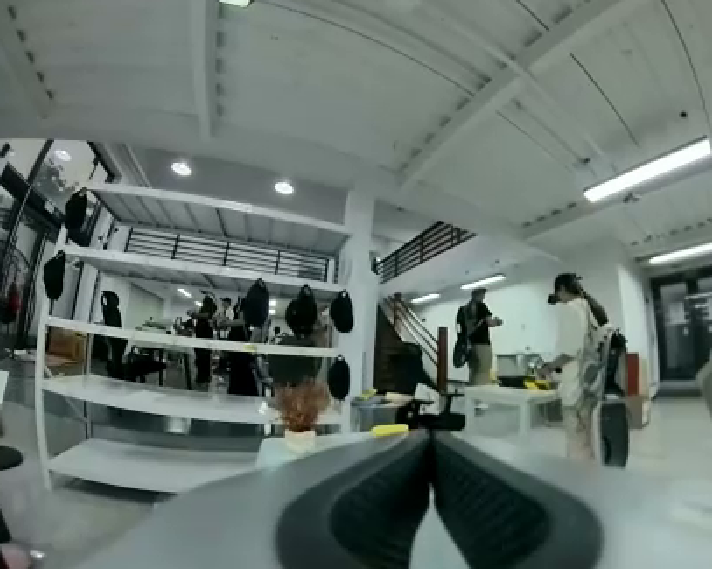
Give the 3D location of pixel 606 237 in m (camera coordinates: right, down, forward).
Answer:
(3.872, -0.844, 2.964)

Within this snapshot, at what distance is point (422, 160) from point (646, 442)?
3889mm

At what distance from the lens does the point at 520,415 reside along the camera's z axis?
1.316 metres

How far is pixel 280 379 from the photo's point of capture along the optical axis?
216.4cm

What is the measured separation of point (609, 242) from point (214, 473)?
18.089 ft

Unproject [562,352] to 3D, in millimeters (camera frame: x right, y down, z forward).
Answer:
(1215, 409, 1227)

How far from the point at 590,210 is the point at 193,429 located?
4875 millimetres

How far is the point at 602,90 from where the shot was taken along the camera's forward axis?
118.0 cm

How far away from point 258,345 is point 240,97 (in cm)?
202.6

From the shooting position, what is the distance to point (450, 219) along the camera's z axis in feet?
9.908

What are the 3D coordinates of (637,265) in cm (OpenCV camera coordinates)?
(529.6, -48.4, 324.8)

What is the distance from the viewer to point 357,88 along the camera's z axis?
6.100ft

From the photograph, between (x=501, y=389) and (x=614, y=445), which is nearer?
(x=614, y=445)

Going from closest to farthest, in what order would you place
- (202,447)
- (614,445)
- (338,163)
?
(614,445) → (202,447) → (338,163)

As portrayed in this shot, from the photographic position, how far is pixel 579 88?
49.76 inches

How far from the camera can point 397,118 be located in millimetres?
2088

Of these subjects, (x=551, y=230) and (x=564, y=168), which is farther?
(x=551, y=230)

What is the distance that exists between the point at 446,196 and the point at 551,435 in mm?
3273

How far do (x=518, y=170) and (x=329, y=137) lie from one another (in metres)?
1.956

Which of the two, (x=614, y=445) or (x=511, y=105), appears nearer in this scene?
(x=614, y=445)

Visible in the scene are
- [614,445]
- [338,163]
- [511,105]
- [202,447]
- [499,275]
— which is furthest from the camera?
[499,275]

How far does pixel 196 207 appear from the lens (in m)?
1.727

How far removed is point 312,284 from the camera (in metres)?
1.741
